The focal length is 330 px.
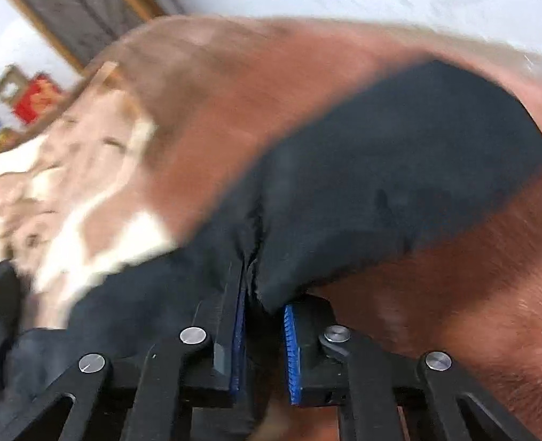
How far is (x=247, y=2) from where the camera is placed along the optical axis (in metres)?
1.507

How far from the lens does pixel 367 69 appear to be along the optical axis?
22.2 centimetres

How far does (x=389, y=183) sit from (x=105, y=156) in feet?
1.662

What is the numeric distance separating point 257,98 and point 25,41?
9.103ft

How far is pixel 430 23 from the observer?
0.832 metres

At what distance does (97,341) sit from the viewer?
0.588 feet

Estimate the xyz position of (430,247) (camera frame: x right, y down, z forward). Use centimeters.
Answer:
(7.8, 1.5, 14.7)

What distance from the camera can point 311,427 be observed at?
15.5 centimetres

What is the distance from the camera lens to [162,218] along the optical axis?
290 millimetres

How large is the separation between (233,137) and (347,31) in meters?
0.157

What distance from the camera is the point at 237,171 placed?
0.776ft

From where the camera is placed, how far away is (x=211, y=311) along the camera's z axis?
9.1cm

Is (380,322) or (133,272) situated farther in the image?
(133,272)

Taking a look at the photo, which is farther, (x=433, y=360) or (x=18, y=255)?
(x=18, y=255)

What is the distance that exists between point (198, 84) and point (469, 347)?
1.229ft

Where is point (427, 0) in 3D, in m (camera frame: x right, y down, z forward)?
(0.491, -0.654, 0.750)

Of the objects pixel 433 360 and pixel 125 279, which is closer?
pixel 433 360

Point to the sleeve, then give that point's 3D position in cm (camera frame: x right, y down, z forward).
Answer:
(397, 172), at (6.0, -2.1, 14.6)
